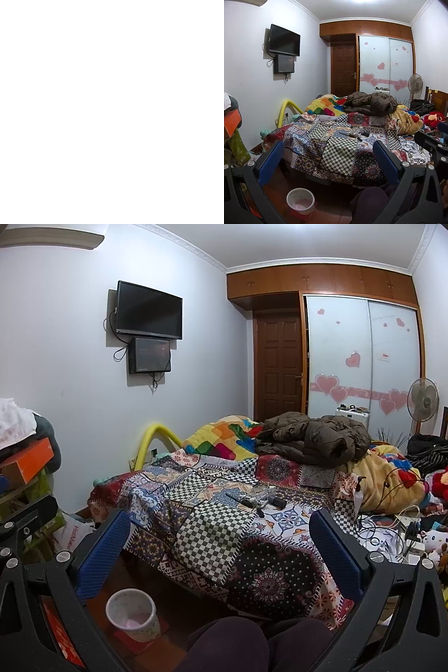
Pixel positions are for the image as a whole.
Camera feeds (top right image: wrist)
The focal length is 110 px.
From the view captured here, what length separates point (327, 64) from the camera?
123.33 inches

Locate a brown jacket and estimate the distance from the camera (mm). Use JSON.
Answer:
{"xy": [371, 103], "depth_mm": 943}

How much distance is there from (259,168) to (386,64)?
9.324 ft

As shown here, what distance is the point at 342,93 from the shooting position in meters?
3.31

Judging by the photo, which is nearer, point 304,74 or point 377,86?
point 304,74

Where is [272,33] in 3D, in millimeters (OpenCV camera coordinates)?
(-814, -1060, 926)

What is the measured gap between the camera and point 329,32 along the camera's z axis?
229.8 cm

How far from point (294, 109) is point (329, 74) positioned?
6.178 feet

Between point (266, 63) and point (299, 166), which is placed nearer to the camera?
point (299, 166)

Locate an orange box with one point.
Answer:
(225, 125)

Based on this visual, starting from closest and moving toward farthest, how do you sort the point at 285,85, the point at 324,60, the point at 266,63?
the point at 266,63 < the point at 285,85 < the point at 324,60

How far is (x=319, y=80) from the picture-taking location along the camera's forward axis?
271.0 centimetres

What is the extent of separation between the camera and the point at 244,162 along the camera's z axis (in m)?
0.50

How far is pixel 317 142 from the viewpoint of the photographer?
0.66 meters

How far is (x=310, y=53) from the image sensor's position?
2.09m

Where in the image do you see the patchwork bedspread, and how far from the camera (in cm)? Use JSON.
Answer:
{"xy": [336, 143], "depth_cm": 66.3}

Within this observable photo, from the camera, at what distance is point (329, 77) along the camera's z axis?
128.33 inches

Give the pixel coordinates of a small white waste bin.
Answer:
[300,201]

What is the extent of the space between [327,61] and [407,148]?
317.0 cm

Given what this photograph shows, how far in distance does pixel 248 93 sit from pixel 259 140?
64.3 cm

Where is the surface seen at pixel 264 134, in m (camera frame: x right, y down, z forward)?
(-0.776, 0.251, 0.943)
